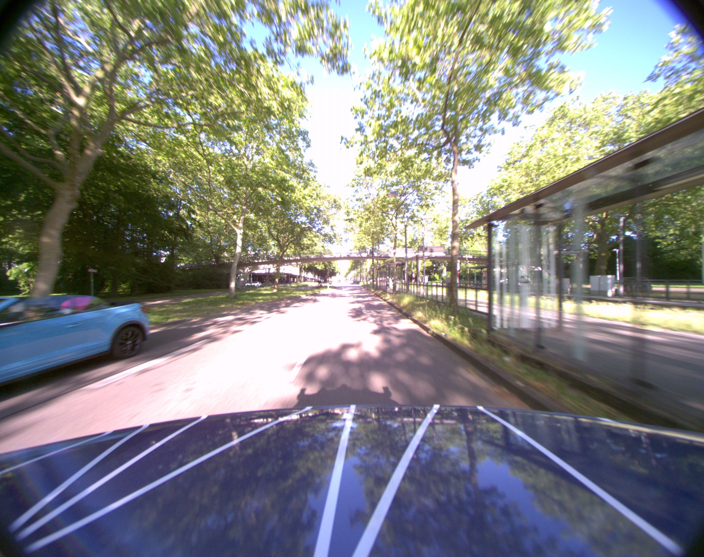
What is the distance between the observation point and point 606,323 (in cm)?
824

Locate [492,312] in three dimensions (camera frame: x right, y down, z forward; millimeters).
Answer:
(2749, 607, 4904)

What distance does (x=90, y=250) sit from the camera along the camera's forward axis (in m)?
16.1

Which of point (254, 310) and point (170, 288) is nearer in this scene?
point (254, 310)

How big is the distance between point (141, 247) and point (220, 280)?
14.8 metres

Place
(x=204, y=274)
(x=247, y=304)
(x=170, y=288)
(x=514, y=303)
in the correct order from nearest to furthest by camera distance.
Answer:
(x=514, y=303)
(x=247, y=304)
(x=170, y=288)
(x=204, y=274)

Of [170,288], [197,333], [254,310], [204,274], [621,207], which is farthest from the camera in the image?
[204,274]

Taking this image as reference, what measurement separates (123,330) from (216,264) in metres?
35.9

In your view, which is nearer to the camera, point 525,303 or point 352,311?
point 525,303

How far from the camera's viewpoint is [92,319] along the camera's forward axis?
15.4ft

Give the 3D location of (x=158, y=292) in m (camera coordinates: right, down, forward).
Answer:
(-20.75, 1.16, 26.30)

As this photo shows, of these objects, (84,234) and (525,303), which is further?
(84,234)

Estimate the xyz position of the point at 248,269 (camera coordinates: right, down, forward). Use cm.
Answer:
(-1755, -198, 4148)

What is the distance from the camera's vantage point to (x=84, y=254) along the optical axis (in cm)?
1715

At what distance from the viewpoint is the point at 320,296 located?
2450 centimetres

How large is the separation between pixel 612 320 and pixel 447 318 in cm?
610

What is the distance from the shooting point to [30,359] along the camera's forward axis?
373cm

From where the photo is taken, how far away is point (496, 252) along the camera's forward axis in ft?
16.4

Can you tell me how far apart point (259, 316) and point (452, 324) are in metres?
9.12

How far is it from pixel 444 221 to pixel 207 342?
3078cm

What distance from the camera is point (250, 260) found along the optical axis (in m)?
38.2

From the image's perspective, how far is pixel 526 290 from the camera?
4972 mm

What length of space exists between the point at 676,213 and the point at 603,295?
13.9 m
